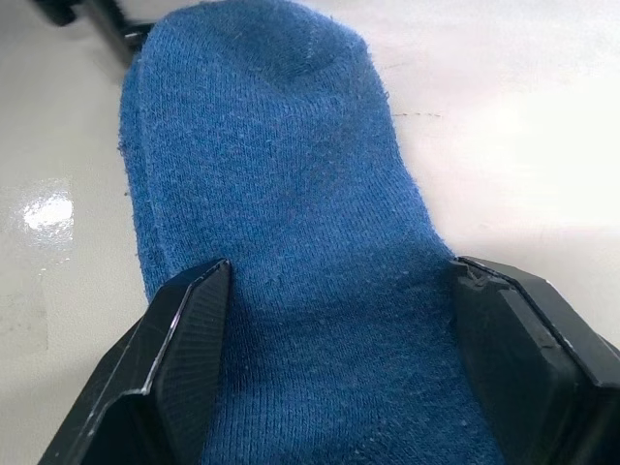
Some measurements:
Can you tell how far the spot at pixel (525, 357) is from the camera, in inches? Use a full sentence. Answer: The distance from the camera to the spot at pixel (525, 357) comes out to 2.5 in.
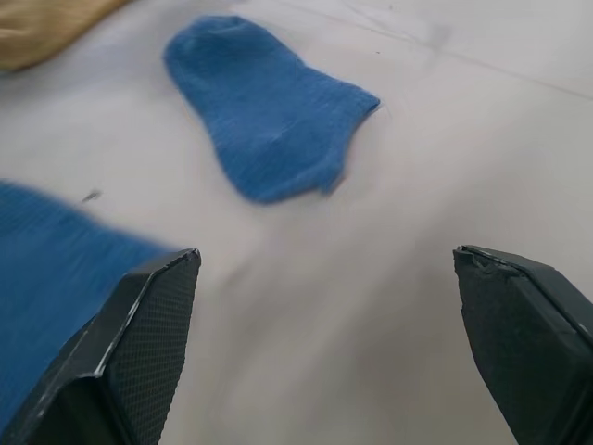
Can you tell how far the spot at pixel (279, 191) is from the camera, in inches? Use a full sentence. Answer: The distance from the camera to the spot at pixel (279, 191) comes out to 6.5 in.
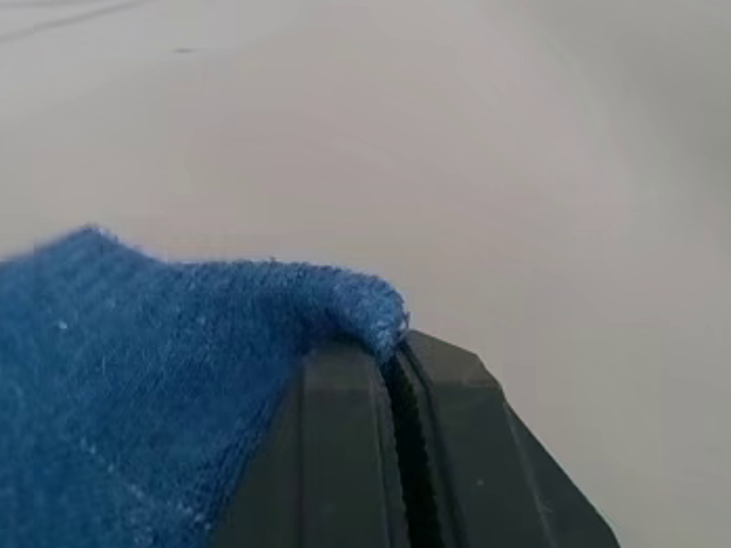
Can you tell how far the spot at pixel (459, 369) is from the camera, in inches? Use a full sentence. Answer: The distance from the camera to the spot at pixel (459, 369) comes out to 3.2 in.
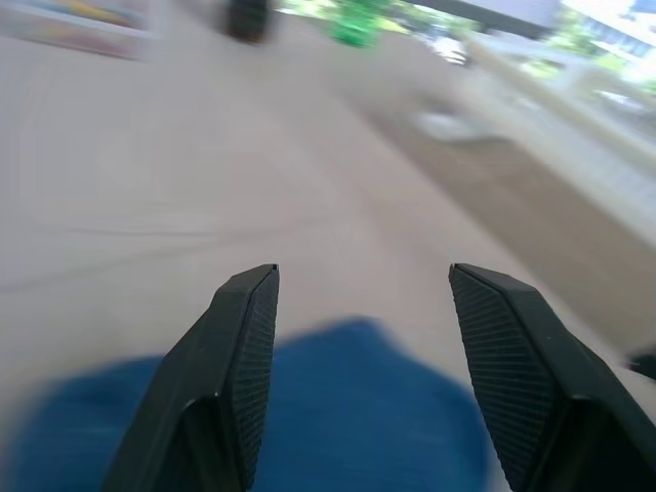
Can you tell how far the spot at pixel (115, 22) is from the camera, in inches? Use a full sentence. Answer: The distance from the camera to the spot at pixel (115, 22) comes out to 12.5 in.
